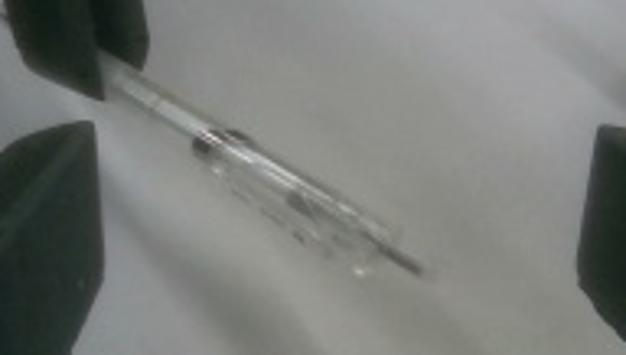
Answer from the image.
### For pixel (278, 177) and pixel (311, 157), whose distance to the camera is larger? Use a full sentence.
Between pixel (278, 177) and pixel (311, 157), the one lying at greater depth is pixel (311, 157).

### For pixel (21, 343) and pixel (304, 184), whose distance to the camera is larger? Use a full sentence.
Between pixel (21, 343) and pixel (304, 184), the one lying at greater depth is pixel (304, 184).

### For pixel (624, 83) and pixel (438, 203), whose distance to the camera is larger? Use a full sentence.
Between pixel (624, 83) and pixel (438, 203), the one lying at greater depth is pixel (624, 83).

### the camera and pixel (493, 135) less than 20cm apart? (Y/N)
N.

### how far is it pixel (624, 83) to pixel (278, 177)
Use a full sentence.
Pixel (624, 83) and pixel (278, 177) are 17.9cm apart.

